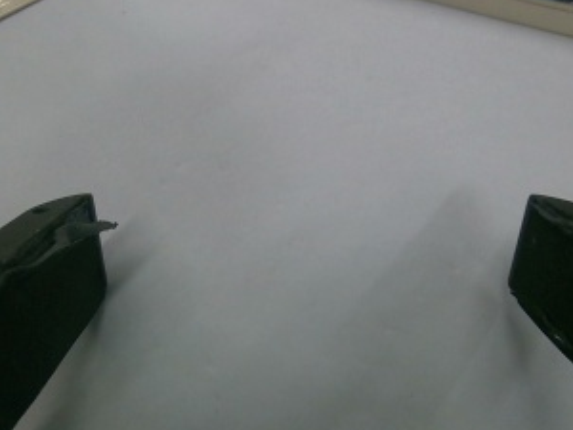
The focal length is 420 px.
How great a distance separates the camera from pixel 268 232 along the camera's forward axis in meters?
0.112

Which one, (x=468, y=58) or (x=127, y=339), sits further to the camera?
(x=468, y=58)

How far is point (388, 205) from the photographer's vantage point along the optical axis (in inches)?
4.59

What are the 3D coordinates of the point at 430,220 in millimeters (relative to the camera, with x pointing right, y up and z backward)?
(40, -2, -115)

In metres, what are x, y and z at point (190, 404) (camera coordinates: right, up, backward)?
(-0.022, -0.042, -0.092)

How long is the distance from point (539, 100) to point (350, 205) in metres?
0.074

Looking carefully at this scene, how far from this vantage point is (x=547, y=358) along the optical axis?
0.318 ft

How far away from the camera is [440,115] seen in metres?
0.130

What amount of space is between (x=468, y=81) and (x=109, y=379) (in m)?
0.136

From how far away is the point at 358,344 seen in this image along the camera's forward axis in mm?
99

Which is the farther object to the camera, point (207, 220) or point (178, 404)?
point (207, 220)

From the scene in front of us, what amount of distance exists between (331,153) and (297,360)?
0.060 meters

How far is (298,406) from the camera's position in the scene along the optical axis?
9.2cm

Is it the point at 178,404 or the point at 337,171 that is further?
the point at 337,171

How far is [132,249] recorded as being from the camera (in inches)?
4.29

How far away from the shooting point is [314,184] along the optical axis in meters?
0.119

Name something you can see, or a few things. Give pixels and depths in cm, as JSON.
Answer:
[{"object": "book", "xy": [572, 8], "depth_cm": 14.1}]
